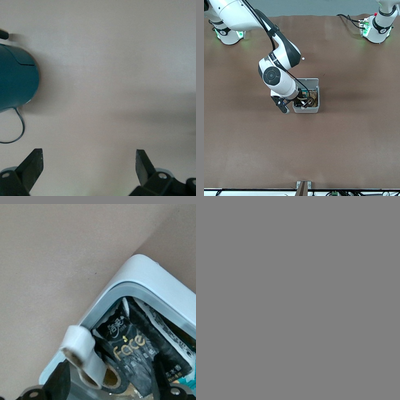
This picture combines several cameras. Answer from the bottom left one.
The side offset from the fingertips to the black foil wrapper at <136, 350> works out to 0.8 inches right.
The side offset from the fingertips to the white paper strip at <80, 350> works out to 0.8 inches left.
